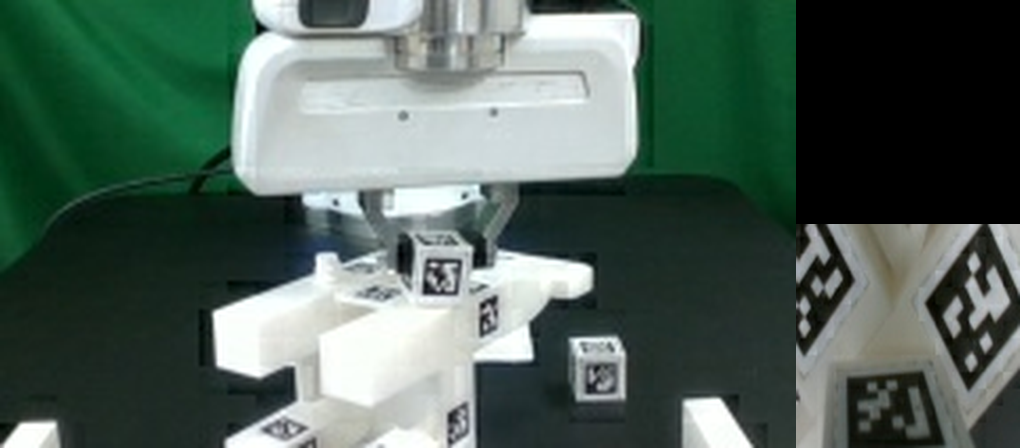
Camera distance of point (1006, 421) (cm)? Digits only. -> 21.5
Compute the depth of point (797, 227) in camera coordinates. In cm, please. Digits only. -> 8.7
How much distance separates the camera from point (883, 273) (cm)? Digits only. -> 9.5
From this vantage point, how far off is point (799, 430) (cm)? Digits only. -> 10.7
